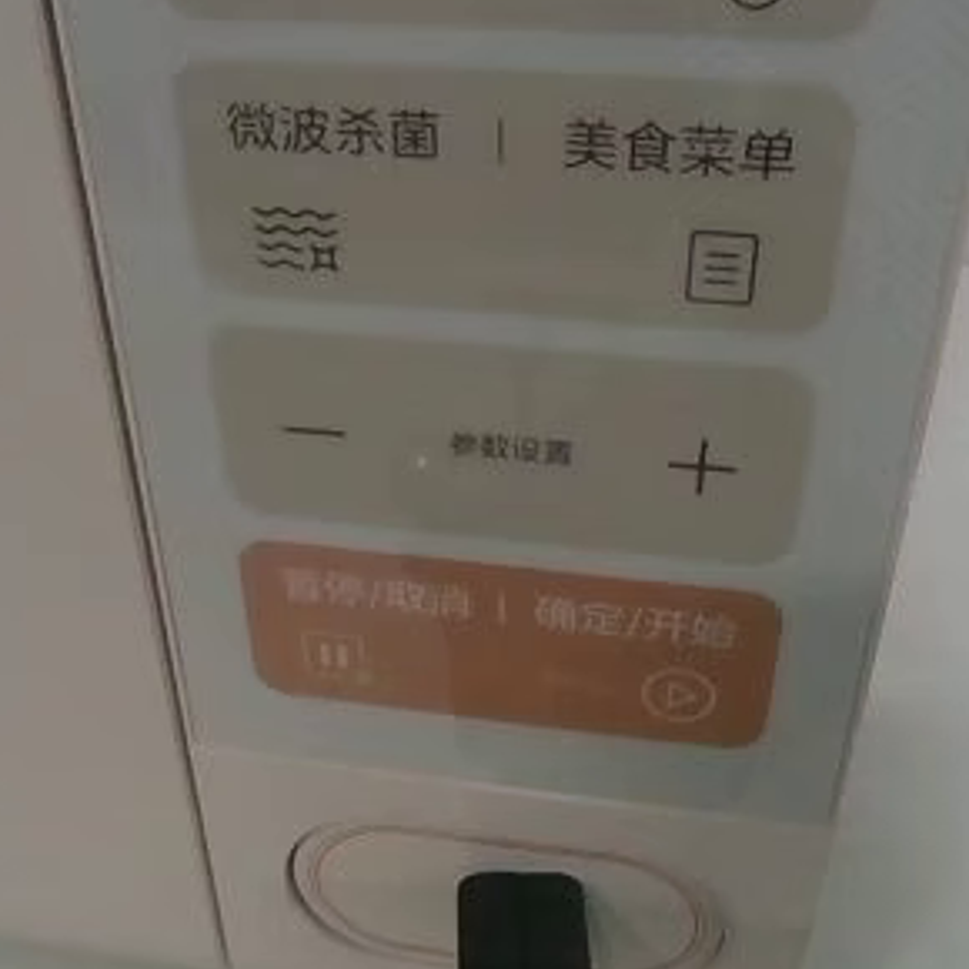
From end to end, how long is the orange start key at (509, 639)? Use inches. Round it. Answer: 2 inches
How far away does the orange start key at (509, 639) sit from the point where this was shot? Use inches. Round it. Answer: 6 inches
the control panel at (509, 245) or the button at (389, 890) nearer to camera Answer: the control panel
